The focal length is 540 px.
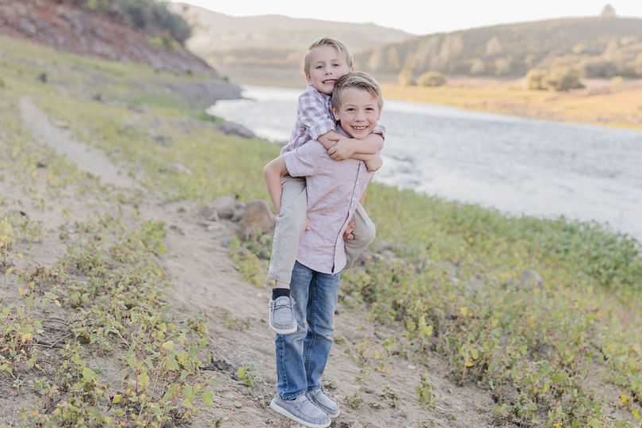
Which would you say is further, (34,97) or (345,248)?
(34,97)

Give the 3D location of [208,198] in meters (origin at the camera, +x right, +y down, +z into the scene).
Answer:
(-1.92, -0.26, 9.47)

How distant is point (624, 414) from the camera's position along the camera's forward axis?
465 centimetres

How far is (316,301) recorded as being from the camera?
348cm

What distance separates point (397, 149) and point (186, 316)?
24.7m

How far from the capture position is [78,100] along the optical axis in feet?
73.5

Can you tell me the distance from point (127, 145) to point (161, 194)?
498cm

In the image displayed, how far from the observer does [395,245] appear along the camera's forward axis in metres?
8.41

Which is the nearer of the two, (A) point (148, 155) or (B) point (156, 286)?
(B) point (156, 286)

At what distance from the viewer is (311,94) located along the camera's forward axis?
326cm

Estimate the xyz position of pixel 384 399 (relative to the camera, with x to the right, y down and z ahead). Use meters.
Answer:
(0.50, 1.45, 4.19)

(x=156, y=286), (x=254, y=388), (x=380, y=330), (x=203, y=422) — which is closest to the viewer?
(x=203, y=422)

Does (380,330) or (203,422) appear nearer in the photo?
(203,422)

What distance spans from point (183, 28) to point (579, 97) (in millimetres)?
48782

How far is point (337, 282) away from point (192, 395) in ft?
3.56

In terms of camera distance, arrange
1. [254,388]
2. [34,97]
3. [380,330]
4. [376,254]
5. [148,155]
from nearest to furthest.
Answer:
[254,388]
[380,330]
[376,254]
[148,155]
[34,97]

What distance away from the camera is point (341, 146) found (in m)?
3.14

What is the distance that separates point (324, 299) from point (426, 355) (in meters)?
2.20

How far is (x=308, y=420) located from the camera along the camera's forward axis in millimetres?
3512

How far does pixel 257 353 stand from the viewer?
4.45m

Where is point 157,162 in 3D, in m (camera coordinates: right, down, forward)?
(-3.61, -1.15, 12.25)

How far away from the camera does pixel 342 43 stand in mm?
3313

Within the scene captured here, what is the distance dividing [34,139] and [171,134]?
703cm
